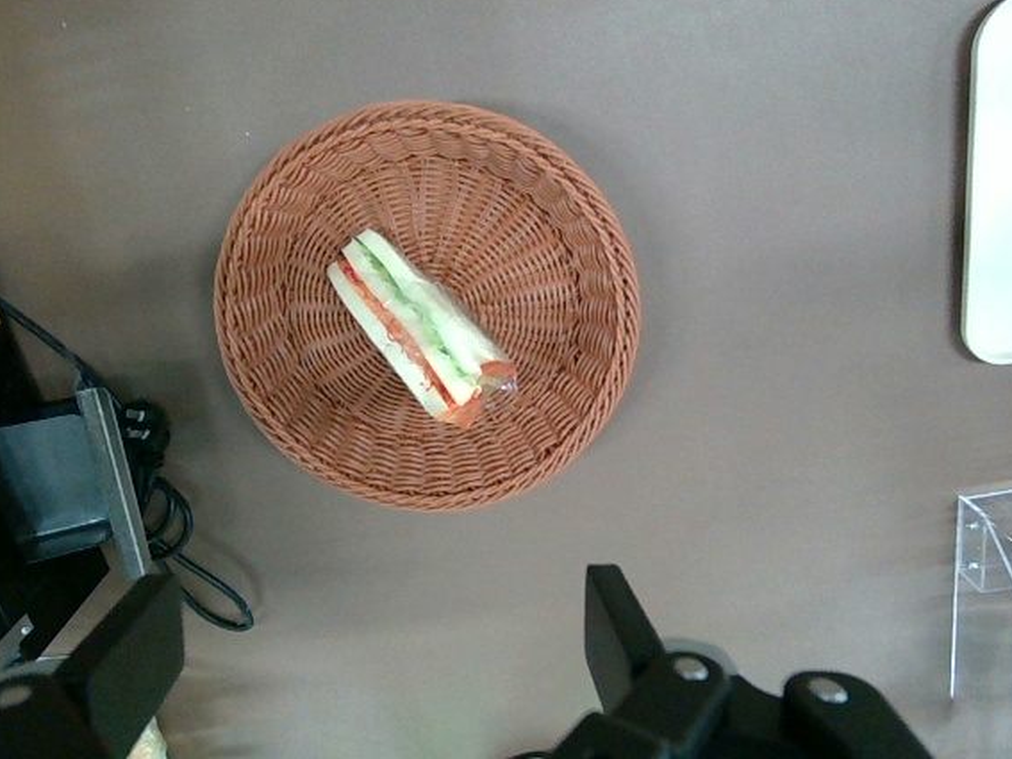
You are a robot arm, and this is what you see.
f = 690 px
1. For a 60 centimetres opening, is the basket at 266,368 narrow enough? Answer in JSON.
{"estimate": true}
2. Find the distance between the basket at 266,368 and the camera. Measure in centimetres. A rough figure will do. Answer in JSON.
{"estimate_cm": 51}
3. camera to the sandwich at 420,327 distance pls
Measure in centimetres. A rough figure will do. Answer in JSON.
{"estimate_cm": 45}
